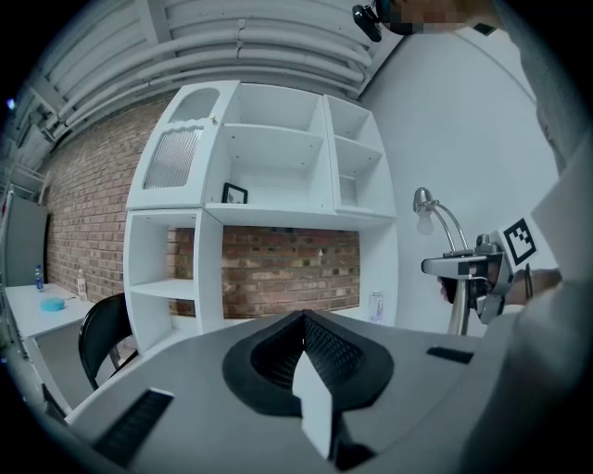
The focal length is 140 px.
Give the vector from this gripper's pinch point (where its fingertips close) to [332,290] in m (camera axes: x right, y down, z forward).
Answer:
(0.178, 0.228, 0.621)

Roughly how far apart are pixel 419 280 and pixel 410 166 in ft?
2.27

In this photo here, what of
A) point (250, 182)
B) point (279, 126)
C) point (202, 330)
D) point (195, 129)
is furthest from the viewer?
point (279, 126)

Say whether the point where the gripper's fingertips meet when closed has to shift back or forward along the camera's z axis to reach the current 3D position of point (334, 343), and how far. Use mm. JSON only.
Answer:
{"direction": "back", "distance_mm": 42}

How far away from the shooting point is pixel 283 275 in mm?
676

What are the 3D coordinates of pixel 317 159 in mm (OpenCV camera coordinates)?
(81, -336, 542)

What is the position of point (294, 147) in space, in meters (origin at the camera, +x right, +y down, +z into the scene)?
(-0.017, -0.384, 0.525)

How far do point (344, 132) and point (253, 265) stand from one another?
92.7 cm

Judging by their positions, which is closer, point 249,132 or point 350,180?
point 249,132

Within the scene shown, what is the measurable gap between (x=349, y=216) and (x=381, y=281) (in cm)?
35.2

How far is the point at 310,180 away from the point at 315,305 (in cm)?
63.3

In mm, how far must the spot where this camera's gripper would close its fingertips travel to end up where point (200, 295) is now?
365

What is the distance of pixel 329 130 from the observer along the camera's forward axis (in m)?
0.46

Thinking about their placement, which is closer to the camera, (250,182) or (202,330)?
(202,330)

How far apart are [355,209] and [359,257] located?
37.6 cm

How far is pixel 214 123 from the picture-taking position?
0.35 metres

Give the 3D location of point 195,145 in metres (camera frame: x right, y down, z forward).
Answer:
(-0.334, -0.303, 0.343)

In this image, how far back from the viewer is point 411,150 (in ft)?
2.10

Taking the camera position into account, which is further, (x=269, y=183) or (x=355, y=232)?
(x=355, y=232)

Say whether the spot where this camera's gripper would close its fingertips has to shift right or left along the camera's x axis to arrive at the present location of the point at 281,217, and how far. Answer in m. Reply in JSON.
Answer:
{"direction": "left", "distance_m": 0.065}

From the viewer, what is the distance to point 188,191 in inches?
12.71

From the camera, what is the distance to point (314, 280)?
2.337 ft

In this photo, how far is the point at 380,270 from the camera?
572 millimetres

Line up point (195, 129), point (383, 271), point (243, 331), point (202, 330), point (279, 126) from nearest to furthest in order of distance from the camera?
point (243, 331) → point (202, 330) → point (195, 129) → point (383, 271) → point (279, 126)

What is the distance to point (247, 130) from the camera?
42.1 centimetres

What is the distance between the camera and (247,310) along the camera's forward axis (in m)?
0.61

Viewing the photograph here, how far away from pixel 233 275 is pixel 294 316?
61.2 cm
